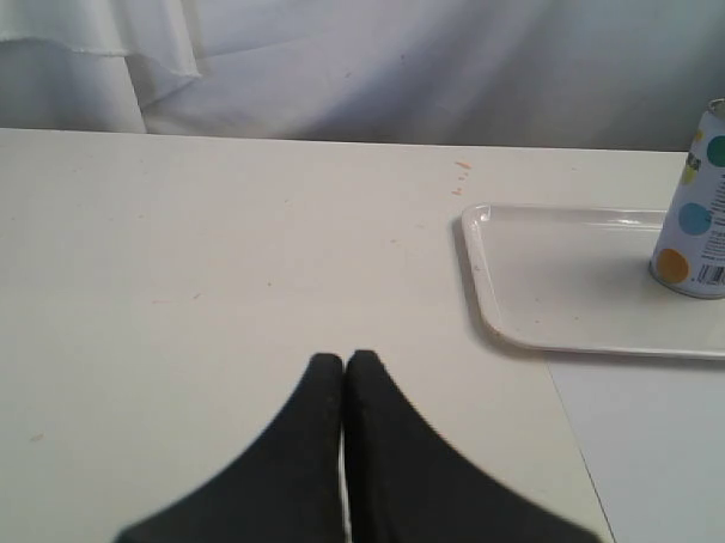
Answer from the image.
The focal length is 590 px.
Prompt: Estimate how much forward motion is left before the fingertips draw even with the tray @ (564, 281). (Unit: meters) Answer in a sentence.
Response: The forward distance from the fingertips along the gripper's pointing direction to the tray @ (564, 281) is 0.334 m.

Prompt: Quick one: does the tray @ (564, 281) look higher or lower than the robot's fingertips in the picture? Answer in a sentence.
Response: The tray @ (564, 281) is higher in the picture.

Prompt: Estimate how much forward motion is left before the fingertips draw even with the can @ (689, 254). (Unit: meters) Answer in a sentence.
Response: The forward distance from the fingertips along the gripper's pointing direction to the can @ (689, 254) is 0.318 m.

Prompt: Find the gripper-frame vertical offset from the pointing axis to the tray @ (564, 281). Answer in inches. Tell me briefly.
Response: Move the gripper 4.3 in down.

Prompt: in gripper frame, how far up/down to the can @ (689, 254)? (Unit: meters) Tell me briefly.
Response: It's 0.080 m down in the gripper's frame.

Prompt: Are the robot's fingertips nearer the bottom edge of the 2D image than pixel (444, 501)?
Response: No.

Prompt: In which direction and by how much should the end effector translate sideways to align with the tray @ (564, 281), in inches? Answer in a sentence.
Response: The sideways correction needed to align the end effector with the tray @ (564, 281) is 6.9 in to the right.

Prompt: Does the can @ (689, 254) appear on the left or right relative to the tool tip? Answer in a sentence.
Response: The side of the gripper that the can @ (689, 254) is on is the right.

